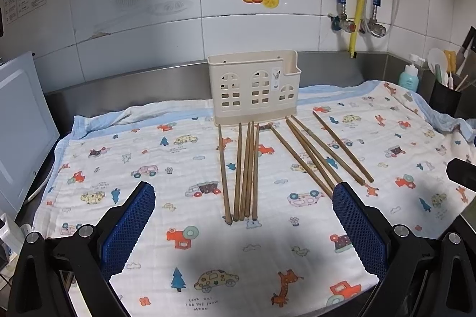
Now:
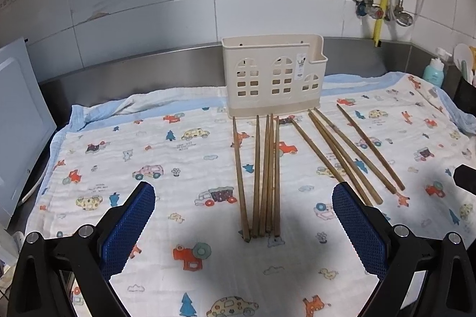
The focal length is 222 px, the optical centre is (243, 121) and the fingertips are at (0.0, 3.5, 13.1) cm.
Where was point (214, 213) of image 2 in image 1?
[201, 202]
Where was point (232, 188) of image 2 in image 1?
[217, 182]
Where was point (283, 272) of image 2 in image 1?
[260, 249]
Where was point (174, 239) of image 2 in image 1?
[167, 224]
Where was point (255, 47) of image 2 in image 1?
[236, 63]
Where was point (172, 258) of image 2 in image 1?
[165, 239]
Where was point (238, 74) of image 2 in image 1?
[222, 87]
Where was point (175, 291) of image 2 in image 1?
[167, 266]
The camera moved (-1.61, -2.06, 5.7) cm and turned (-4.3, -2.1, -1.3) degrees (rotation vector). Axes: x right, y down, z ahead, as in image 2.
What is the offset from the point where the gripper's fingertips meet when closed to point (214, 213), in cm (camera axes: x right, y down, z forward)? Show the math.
Same point in image 1: (201, 202)
Lens distortion: small
With the camera's turn undone = (201, 202) rotated by (4.3, 2.1, 1.3) degrees = (209, 182)
Disparity in y = 182 − 213 = -31 px
Pixels from centre = 182 − 121 = 61 px
Depth = (focal length × move down − pixels from centre × move ahead) / disparity = (222 × (-2.06) − 61 × 5.7) / (-31) = (-457.32 − 347.7) / (-31) = -805.02 / (-31) = 26.0 cm
Right of the camera ≈ -3.7 cm
Down from the camera ≈ 11.6 cm
Offset = (right, down, depth) − fingertips = (-3.7, 11.6, 26.0) − (0.0, 3.5, 13.1) = (-3.7, 8.1, 12.9) cm
Would closing now pinch that exact spot? no
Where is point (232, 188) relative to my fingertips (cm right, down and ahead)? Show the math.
Same point in image 1: (217, 182)
Lens distortion: small
With the camera's turn undone = (217, 182) rotated by (4.3, 2.1, 1.3) degrees = (224, 164)
Disparity in y = 164 − 188 = -24 px
Pixels from centre = 164 − 121 = 43 px
Depth = (focal length × move down − pixels from centre × move ahead) / disparity = (222 × (-2.06) − 43 × 5.7) / (-24) = (-457.32 − 245.1) / (-24) = -702.42 / (-24) = 29.3 cm
Right of the camera ≈ -1.5 cm
Down from the camera ≈ 9.1 cm
Offset = (right, down, depth) − fingertips = (-1.5, 9.1, 29.3) − (0.0, 3.5, 13.1) = (-1.5, 5.6, 16.2) cm
Would closing now pinch that exact spot? no
